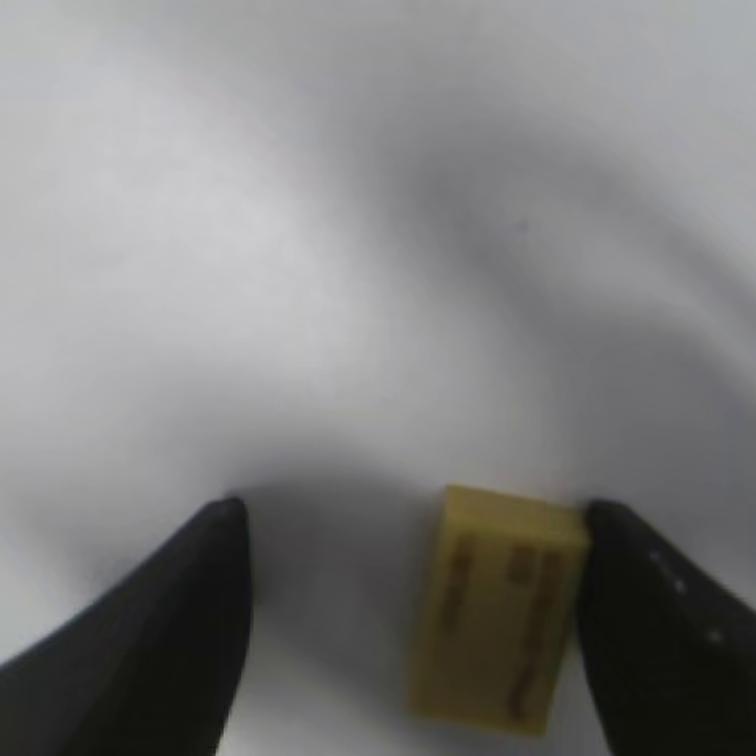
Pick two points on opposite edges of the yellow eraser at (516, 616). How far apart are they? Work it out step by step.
True size ≈ 2.2 cm
Edges: (422, 596), (572, 628)
Size in pixels = √((572 − 422)² + (628 − 596)²) = 153 px
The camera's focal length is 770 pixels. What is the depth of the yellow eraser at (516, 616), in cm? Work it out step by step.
Depth = focal length × true size / size in pixels = 770 × 2.2 / 153 = 11.1 cm
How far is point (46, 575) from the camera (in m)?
0.125
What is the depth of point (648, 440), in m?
0.117
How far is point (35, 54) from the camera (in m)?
0.110
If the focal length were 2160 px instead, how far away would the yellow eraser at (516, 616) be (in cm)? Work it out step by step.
Depth = focal length × true size / size in pixels = 2160 × 2.2 / 153 = 31.1 cm
